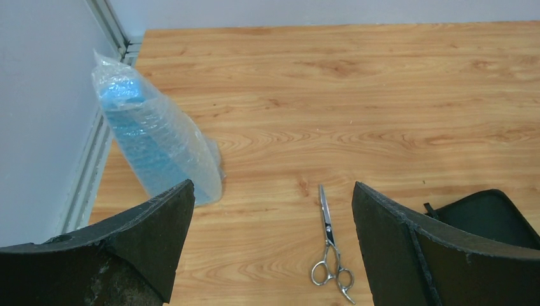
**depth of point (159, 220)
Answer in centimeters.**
Around 10.3 centimeters.

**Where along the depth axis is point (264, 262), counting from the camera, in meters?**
Around 0.373 meters.

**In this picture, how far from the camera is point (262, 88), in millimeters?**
Around 542 millimeters.

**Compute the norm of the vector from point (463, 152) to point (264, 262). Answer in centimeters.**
Around 38.3 centimeters.

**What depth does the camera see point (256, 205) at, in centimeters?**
Around 41.5 centimeters.

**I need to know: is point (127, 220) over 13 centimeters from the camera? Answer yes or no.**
No.

